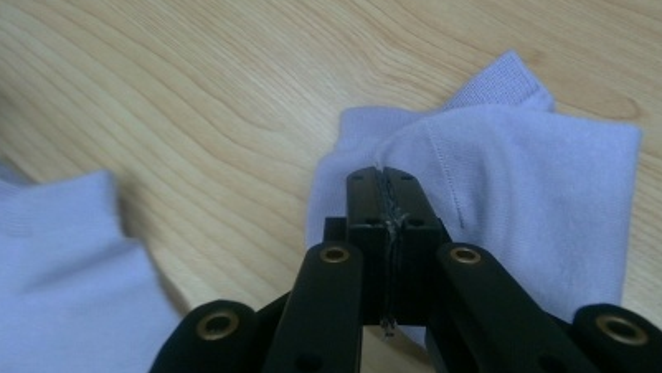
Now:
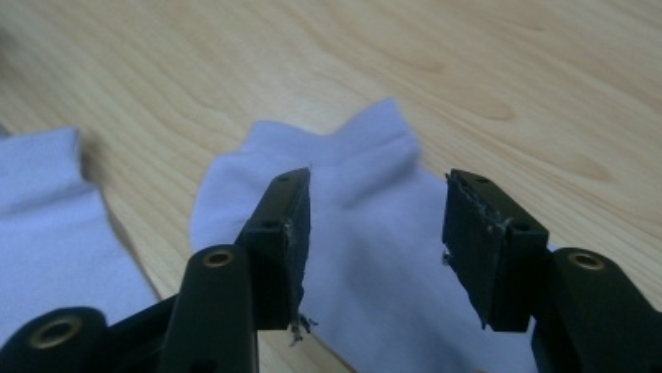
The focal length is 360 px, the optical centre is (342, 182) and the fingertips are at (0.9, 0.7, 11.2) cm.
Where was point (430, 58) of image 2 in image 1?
[523, 46]
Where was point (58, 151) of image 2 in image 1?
[91, 201]
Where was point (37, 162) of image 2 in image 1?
[67, 218]
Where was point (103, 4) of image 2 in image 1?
[119, 7]
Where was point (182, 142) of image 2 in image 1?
[235, 175]
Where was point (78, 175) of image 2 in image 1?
[118, 232]
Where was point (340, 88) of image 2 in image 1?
[420, 92]
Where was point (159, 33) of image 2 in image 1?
[190, 38]
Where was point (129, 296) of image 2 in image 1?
out of view
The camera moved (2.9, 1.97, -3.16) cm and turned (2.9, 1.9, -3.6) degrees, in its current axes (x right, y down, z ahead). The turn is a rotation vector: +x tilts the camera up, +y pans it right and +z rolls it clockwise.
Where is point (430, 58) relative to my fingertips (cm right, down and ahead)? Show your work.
Same point in image 1: (523, 46)
Lens distortion: small
Corrected for the turn = (523, 46) rotated by (-2.9, -1.9, 3.6) degrees = (513, 79)
Parallax in x = 513 − 430 = 83 px
Pixels from centre = 513 − 342 = 171 px
Depth = (focal length × move right − pixels from centre × move ahead) ÷ parallax = (360 × 2.9 − 171 × (-3.16)) ÷ 83 = (1044 − (-540.36)) ÷ 83 = 1584.36 ÷ 83 = 19.1 cm
Right of the camera = (x − centre x) × depth ÷ focal length = (430 − 342) × 19.1 ÷ 360 = 4.7 cm
Down from the camera = (y − centre y) × depth ÷ focal length = (58 − 182) × 19.1 ÷ 360 = -6.6 cm
From the fingertips = (right, down, depth) − fingertips = (4.7, -6.6, 19.1) − (0.9, 0.7, 11.2) = (3.8, -7.3, 7.9) cm
Between the fingers? no
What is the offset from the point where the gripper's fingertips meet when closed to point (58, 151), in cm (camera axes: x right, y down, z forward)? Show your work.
Same point in image 1: (91, 201)
Lens distortion: small
Corrected for the turn = (91, 201) rotated by (-2.9, -1.9, 3.6) degrees = (71, 203)
Parallax in y = 203 − 151 = 52 px
Pixels from centre = 203 − 182 = 21 px
Depth = (focal length × move down − pixels from centre × move ahead) ÷ parallax = (360 × 1.97 − 21 × (-3.16)) ÷ 52 = (709.2 − (-66.36)) ÷ 52 = 775.56 ÷ 52 = 14.9 cm
Right of the camera = (x − centre x) × depth ÷ focal length = (58 − 342) × 14.9 ÷ 360 = -11.8 cm
Down from the camera = (y − centre y) × depth ÷ focal length = (151 − 182) × 14.9 ÷ 360 = -1.3 cm
From the fingertips = (right, down, depth) − fingertips = (-11.8, -1.3, 14.9) − (0.9, 0.7, 11.2) = (-12.7, -2.0, 3.7) cm
Between the fingers? no
